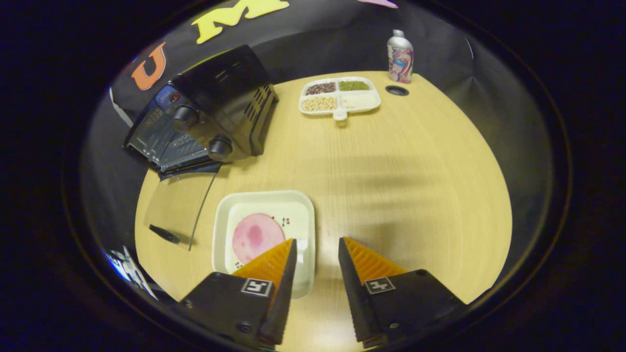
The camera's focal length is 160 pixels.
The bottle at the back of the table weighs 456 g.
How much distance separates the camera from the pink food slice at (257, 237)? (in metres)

about 0.182 metres

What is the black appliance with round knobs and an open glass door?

It is a toaster oven.

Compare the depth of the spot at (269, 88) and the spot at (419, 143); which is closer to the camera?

the spot at (419, 143)

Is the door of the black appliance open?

Yes, it is open.

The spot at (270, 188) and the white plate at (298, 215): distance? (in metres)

about 0.064 metres

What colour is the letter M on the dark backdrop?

The letter M is yellow.

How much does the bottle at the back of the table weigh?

456 g

